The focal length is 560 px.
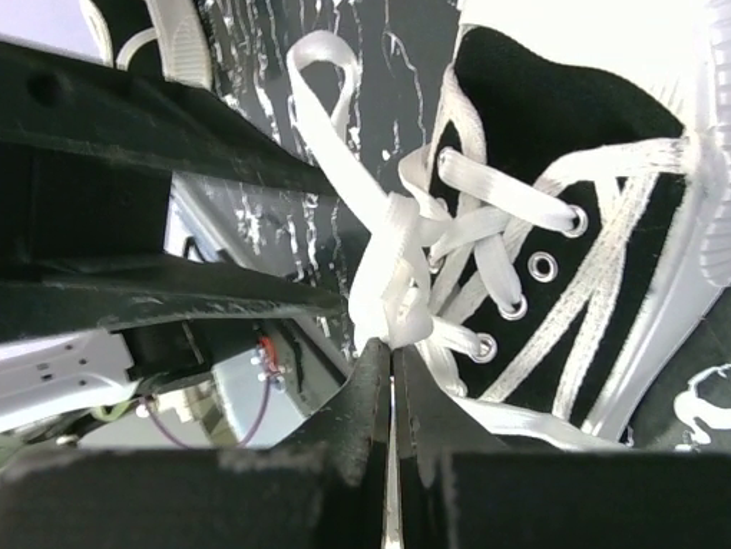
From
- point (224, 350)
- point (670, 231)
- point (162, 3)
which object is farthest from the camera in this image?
point (224, 350)

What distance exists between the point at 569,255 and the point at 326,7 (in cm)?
21.8

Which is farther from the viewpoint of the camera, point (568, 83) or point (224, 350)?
point (224, 350)

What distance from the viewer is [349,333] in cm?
43.3

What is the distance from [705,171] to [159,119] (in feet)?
0.435

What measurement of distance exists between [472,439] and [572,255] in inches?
3.21

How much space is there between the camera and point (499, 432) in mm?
82

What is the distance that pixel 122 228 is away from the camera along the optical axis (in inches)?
7.50

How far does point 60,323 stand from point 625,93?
0.510 ft

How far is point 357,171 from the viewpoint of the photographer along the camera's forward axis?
15.4 centimetres

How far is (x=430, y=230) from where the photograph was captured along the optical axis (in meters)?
0.159

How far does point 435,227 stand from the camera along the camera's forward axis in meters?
0.160

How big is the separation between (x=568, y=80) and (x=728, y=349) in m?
0.097

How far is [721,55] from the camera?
11.1cm

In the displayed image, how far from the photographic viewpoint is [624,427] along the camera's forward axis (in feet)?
0.697

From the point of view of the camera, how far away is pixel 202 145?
0.148m

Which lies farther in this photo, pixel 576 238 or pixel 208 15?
pixel 208 15

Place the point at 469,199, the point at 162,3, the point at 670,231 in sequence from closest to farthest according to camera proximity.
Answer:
1. the point at 670,231
2. the point at 469,199
3. the point at 162,3

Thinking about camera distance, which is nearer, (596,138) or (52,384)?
(596,138)

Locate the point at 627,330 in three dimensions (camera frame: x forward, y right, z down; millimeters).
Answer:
(147, 71, 15)

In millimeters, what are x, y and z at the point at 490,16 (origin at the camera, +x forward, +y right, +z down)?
(152, 34, -71)

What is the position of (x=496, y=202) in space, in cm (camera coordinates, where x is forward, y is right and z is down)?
(15.3, 3.6, -2.0)

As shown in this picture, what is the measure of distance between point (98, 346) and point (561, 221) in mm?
469
